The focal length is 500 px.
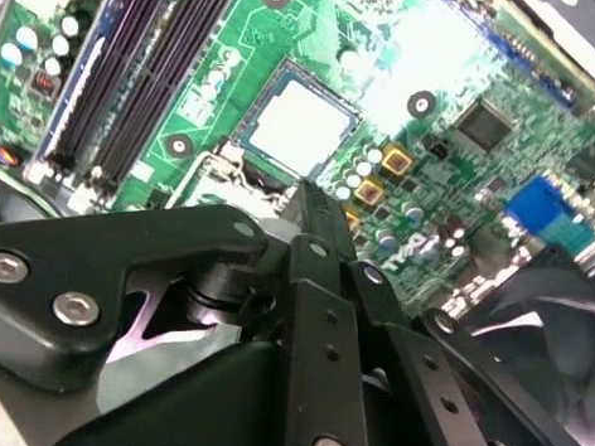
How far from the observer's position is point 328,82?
20.9cm

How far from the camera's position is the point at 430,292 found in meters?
0.27

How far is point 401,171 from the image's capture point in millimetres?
223

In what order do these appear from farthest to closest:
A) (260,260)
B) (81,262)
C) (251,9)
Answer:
(251,9) → (260,260) → (81,262)

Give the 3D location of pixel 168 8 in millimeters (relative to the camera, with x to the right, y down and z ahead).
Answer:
(-49, -81, 190)

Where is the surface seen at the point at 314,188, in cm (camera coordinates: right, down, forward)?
(0.6, -1.1, 16.9)

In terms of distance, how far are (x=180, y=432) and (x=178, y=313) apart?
0.05 metres

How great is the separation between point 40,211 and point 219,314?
159 millimetres

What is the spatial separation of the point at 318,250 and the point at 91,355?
0.216 ft

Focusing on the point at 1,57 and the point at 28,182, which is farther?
the point at 28,182

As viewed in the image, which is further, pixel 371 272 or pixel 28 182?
pixel 28 182

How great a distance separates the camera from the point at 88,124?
208 millimetres

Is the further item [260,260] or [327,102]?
[327,102]

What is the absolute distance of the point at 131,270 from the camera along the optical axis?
8.7cm

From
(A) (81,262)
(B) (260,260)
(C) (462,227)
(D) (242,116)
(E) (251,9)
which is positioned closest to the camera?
(A) (81,262)

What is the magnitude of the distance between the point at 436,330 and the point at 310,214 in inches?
1.97

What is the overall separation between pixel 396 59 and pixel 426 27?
1.6 centimetres

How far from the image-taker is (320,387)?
7.4cm

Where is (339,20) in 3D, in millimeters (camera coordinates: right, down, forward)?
(16, -78, 196)

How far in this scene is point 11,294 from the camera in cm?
6.8

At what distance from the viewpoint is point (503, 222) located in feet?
0.80

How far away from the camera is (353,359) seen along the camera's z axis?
8.5 centimetres
